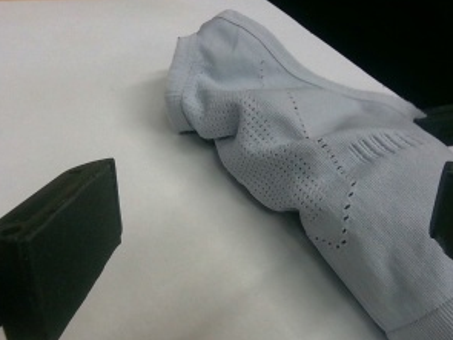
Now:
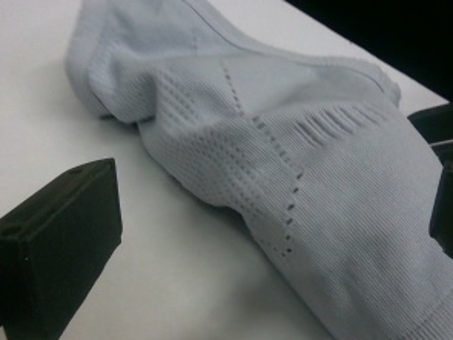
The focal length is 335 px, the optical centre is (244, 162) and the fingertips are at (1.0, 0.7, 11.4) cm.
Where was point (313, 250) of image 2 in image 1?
[364, 240]
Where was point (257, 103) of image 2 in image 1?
[317, 129]
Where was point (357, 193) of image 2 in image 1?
[399, 197]
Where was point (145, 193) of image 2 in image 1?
[215, 197]
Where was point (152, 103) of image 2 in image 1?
[234, 125]
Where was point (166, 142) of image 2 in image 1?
[245, 156]
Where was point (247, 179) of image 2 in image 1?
[312, 185]
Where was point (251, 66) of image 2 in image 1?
[312, 99]
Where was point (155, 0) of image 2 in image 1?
[233, 37]
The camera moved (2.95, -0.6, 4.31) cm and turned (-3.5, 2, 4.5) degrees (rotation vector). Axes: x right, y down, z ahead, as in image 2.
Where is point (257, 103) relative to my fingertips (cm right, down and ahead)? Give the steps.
Match in image 1: (317, 129)
Lens distortion: small
Corrected for the turn = (317, 129) rotated by (3.5, -2, -4.5) degrees = (302, 103)
Parallax in x = 302 - 257 = 45 px
Pixels from centre = 302 - 244 = 58 px
Depth = (focal length * move right - pixels from centre * move ahead) / parallax = (335 * 2.95 - 58 * 4.31) / 45 = (988.25 - 249.98) / 45 = 738.27 / 45 = 16.4 cm
Right of the camera = (x - centre x) * depth / focal length = (257 - 244) * 16.4 / 335 = 0.6 cm
Down from the camera = (y - centre y) * depth / focal length = (103 - 162) * 16.4 / 335 = -2.9 cm
From the fingertips = (right, down, depth) - fingertips = (0.6, -2.9, 16.4) - (1.0, 0.7, 11.4) = (-0.4, -3.6, 5.0) cm
Would closing now pinch that exact spot? no
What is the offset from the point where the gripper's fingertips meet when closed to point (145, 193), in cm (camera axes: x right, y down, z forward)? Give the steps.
Match in image 1: (215, 197)
Lens distortion: small
Corrected for the turn = (215, 197) rotated by (3.5, -2, -4.5) degrees = (205, 179)
Parallax in x = 205 - 145 = 60 px
Pixels from centre = 205 - 244 = -39 px
Depth = (focal length * move right - pixels from centre * move ahead) / parallax = (335 * 2.95 - (-39) * 4.31) / 60 = (988.25 - (-168.09)) / 60 = 1156.34 / 60 = 19.3 cm
Right of the camera = (x - centre x) * depth / focal length = (145 - 244) * 19.3 / 335 = -5.7 cm
Down from the camera = (y - centre y) * depth / focal length = (193 - 162) * 19.3 / 335 = 1.8 cm
From the fingertips = (right, down, depth) - fingertips = (-5.7, 1.8, 19.3) - (1.0, 0.7, 11.4) = (-6.7, 1.1, 7.9) cm
Would closing now pinch that exact spot? no
